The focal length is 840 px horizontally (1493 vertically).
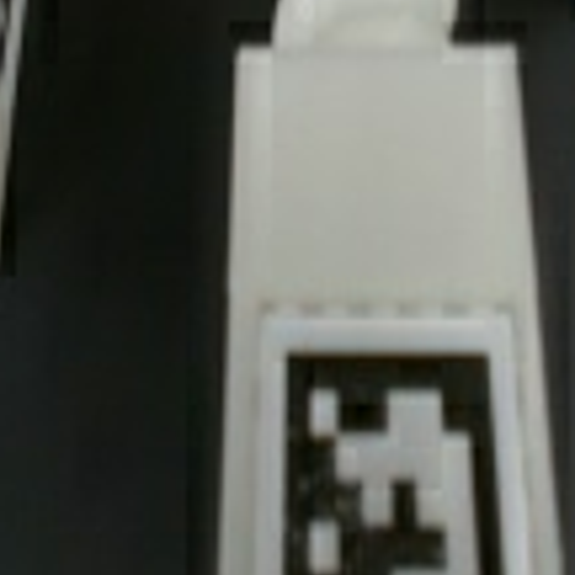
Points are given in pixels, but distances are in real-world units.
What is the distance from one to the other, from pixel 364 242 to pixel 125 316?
92 mm

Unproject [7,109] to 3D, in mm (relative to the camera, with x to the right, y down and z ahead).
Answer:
(-53, -19, 162)

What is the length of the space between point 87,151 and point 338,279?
0.321 ft

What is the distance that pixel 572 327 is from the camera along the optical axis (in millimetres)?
167

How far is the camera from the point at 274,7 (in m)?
0.169

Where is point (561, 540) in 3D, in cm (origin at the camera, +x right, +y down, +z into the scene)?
(5.4, 2.8, 16.3)

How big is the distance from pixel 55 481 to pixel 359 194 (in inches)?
3.80

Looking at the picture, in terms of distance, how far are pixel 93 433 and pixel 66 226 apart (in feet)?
0.076

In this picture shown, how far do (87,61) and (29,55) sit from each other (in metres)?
0.011

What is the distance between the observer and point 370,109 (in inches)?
3.33

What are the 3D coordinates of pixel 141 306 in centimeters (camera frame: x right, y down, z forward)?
(-2.8, 0.2, 16.3)

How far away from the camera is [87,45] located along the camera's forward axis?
0.548 feet

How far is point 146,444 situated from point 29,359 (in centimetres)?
2.4

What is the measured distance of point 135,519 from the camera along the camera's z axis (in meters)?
0.160

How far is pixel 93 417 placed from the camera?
161mm

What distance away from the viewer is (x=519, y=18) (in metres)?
0.171

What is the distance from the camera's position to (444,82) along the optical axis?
0.280 ft

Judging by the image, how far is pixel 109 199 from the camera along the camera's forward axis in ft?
0.541
